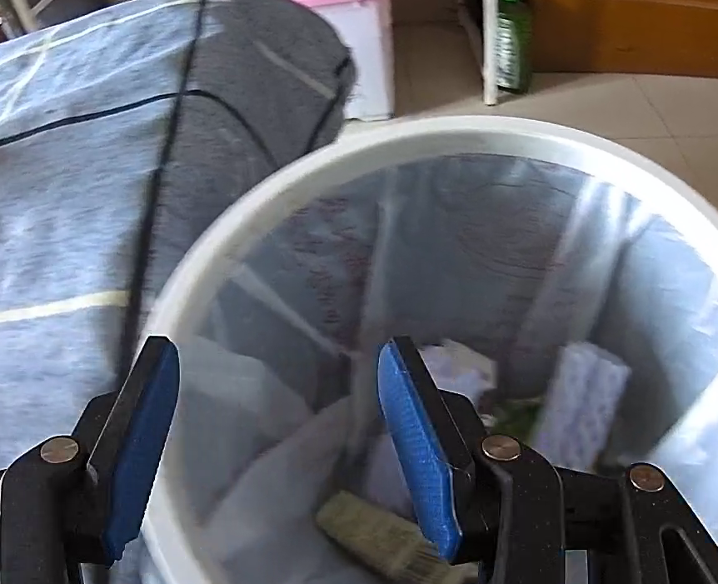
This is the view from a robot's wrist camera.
The white lined bin @ (446, 139) is less than 50 centimetres from camera, true? Return JSON.
Answer: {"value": true}
What's the camera's distance to the olive wrapper @ (387, 547), in centimeters? Return JSON.
Answer: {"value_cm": 22.1}
At what distance from the camera does the spot at (259, 30) appear, in centimeters? Return JSON.
Answer: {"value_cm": 38.8}
Estimate depth: the spot at (299, 486). Answer in centimeters. Return JSON.
Answer: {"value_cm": 23.3}
how far between the spot at (532, 303) and the white lined bin @ (446, 139)
Answer in centimeters. Return JSON.
Answer: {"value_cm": 10.3}
Give the range difference of the spot at (559, 30) relative to the spot at (62, 411). Answer in centimeters. Return JSON.
Answer: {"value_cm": 86.0}
For this image, determine the depth of the spot at (532, 303). Answer in centimeters. Return JSON.
Answer: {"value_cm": 27.1}
Checking: how far is the olive wrapper @ (387, 547) from the spot at (299, 486), in centimeters? Return JSON.
Answer: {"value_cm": 5.2}
